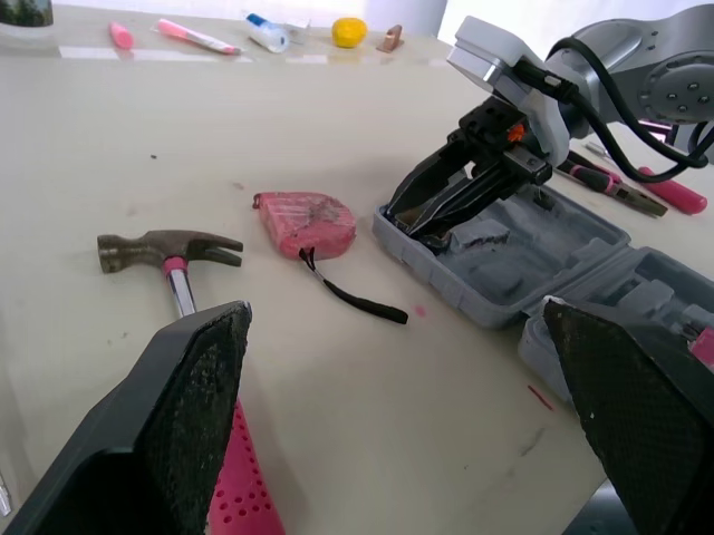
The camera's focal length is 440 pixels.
1. I'd like the distance from the camera to the hammer @ [169, 249].
0.228 metres
2. Which has the lower depth value, the surface at [616, 437] or the surface at [465, 346]?
the surface at [616, 437]
3. Which is farther out, the surface at [515, 223] or the surface at [193, 504]?
the surface at [515, 223]
4. What's the z-distance of the surface at [562, 44] from the camera?
0.282 metres
